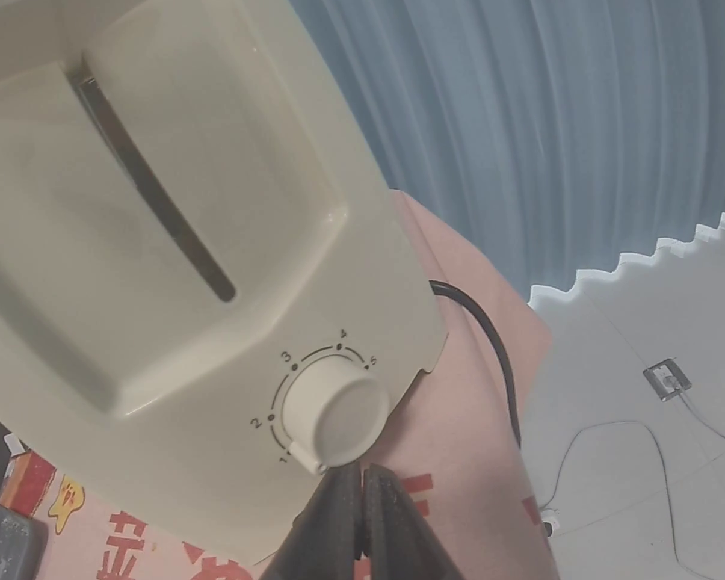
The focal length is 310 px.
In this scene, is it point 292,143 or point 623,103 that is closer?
point 292,143

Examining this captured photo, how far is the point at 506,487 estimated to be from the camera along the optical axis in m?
0.081

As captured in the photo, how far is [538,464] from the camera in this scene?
669 mm

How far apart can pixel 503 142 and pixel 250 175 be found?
0.879 metres

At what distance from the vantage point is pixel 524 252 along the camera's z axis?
969mm

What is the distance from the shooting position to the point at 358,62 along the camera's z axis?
2.138 ft

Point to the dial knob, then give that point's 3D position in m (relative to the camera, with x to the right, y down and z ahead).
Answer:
[335,420], at (-0.007, 0.033, 0.075)

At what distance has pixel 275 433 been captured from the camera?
0.250 feet

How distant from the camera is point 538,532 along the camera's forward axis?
2.69 inches

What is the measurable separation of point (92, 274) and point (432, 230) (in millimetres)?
275

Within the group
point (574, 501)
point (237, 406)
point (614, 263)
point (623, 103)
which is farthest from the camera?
point (614, 263)

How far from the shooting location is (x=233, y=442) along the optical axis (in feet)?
0.229

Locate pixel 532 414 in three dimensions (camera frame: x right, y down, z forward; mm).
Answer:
(483, 351, 779)

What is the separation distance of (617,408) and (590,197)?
2.111 ft

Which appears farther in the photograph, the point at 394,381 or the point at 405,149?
the point at 405,149

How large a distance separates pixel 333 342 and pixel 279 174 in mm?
46

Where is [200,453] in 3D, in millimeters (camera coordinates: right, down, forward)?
(-40, 40, 65)

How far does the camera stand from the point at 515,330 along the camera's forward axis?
298mm
